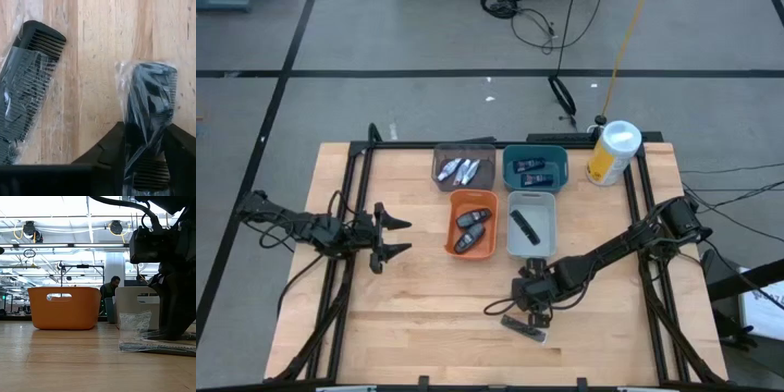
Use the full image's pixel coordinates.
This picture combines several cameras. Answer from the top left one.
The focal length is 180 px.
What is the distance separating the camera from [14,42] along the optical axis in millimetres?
118

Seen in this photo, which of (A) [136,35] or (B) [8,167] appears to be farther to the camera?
(A) [136,35]

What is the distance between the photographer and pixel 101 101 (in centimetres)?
10.4

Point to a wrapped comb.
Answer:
(149,103)

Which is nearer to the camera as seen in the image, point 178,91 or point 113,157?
point 113,157

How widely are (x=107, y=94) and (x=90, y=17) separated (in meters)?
0.051

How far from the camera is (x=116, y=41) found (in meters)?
0.108

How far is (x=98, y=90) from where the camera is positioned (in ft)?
0.343

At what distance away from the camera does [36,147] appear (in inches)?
4.78

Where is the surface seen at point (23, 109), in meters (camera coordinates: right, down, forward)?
(-0.047, 0.007, 0.118)

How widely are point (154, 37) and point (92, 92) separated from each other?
0.052 metres

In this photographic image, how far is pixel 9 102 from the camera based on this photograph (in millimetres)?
118

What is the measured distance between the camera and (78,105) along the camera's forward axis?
0.108 metres

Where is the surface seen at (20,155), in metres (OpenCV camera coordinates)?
(-0.051, 0.039, 0.123)

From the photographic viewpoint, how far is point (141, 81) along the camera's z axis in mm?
91

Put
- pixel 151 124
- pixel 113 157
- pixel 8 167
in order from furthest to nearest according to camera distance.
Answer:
pixel 151 124 → pixel 113 157 → pixel 8 167

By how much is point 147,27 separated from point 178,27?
0.019 m

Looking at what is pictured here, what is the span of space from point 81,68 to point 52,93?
1.01 inches
